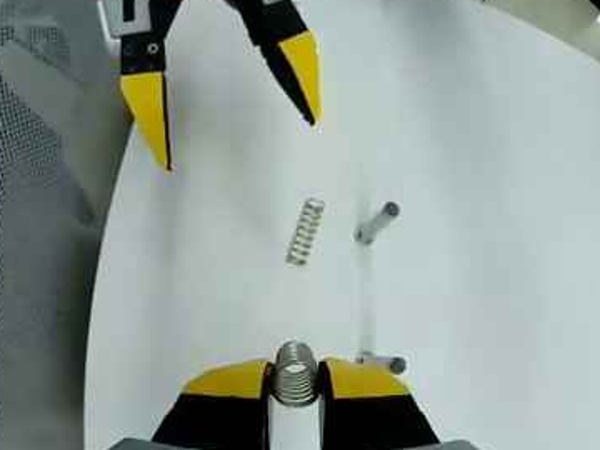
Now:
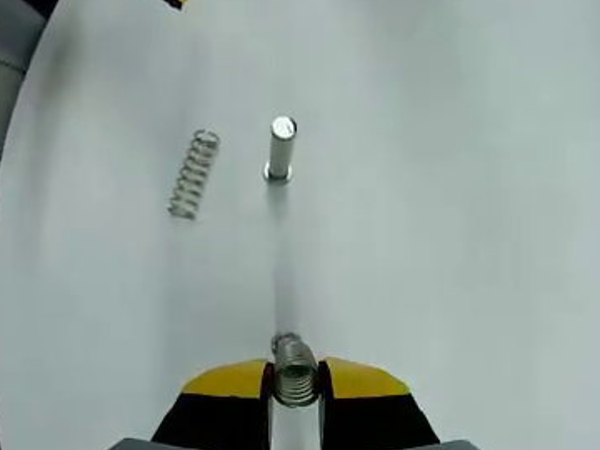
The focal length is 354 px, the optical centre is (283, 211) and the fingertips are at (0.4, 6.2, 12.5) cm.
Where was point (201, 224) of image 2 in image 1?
[308, 270]
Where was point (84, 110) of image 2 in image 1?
[203, 163]
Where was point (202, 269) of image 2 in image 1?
[309, 304]
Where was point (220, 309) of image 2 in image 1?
[320, 336]
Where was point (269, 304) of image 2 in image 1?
[356, 336]
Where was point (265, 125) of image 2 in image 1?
[357, 198]
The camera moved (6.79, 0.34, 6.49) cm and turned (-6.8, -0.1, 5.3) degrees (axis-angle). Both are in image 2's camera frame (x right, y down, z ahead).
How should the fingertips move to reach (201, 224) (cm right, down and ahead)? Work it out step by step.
In image 1: (308, 270)
Lens distortion: small
Without the rotation = (308, 270) rotated by (6.8, 0.1, -5.3) degrees = (312, 225)
Disparity in x = 312 - 201 = 111 px
Pixels from centre = 312 - 283 = 29 px
Depth = (focal length · move right - pixels from centre · move ahead) / disparity = (354 · 6.79 - 29 · 6.49) / 111 = (2403.66 - 188.21) / 111 = 2215.45 / 111 = 20.0 cm
Right of the camera = (x - centre x) · depth / focal length = (201 - 283) · 20.0 / 354 = -4.6 cm
Down from the camera = (y - centre y) · depth / focal length = (224 - 211) · 20.0 / 354 = 0.7 cm
From the fingertips = (right, down, depth) - fingertips = (-4.6, 0.7, 20.0) - (0.4, 6.2, 12.5) = (-5.0, -5.5, 7.5) cm
Between the fingers? no
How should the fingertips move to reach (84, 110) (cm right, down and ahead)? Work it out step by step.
In image 1: (203, 163)
Lens distortion: too large to triangulate
Depth by eye ≈ 20.9 cm
Right of the camera ≈ -13.7 cm
Down from the camera ≈ -6.9 cm
From the fingertips = (right, down, depth) - fingertips = (-13.7, -6.9, 20.9) - (0.4, 6.2, 12.5) = (-14.1, -13.1, 8.4) cm
Between the fingers? no
